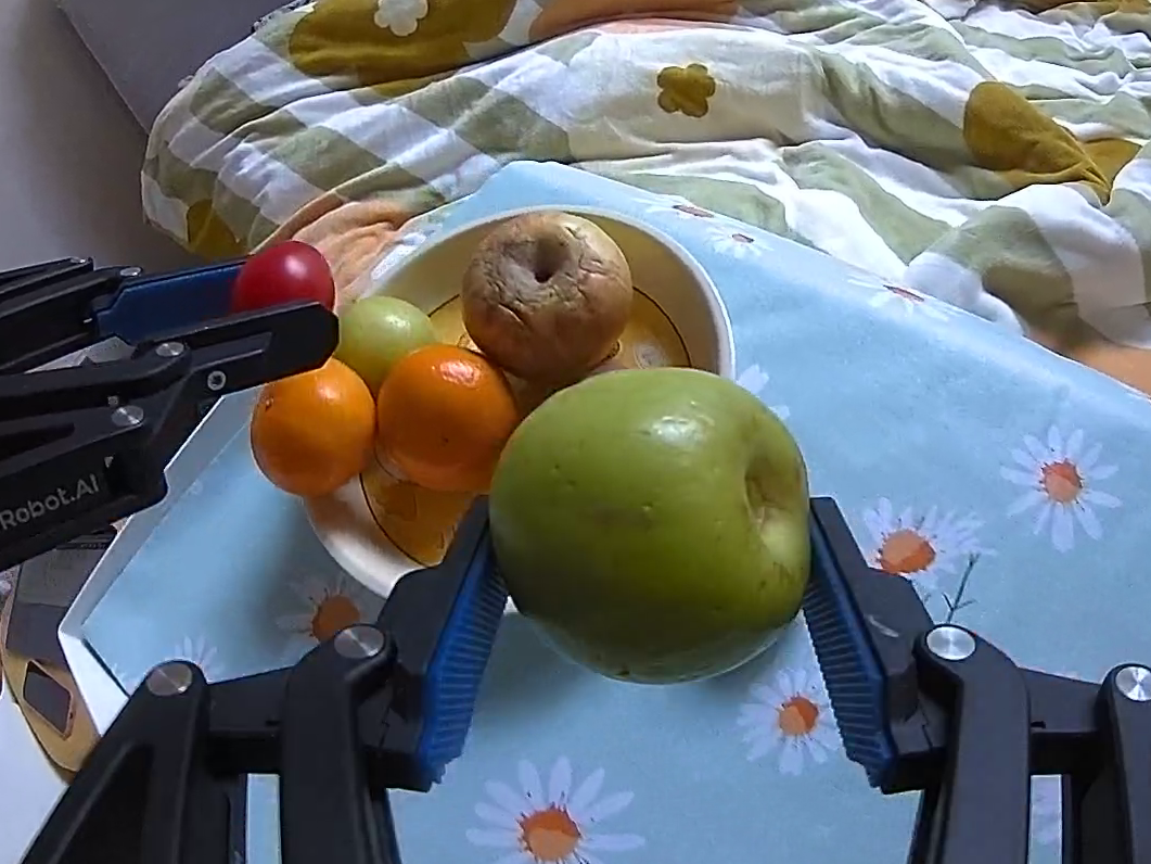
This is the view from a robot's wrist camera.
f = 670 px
| the green apple at <649, 504> width across (millimeters) | 49 |
| the green apple at <649, 504> distance from viewpoint (millimeters) | 86 |
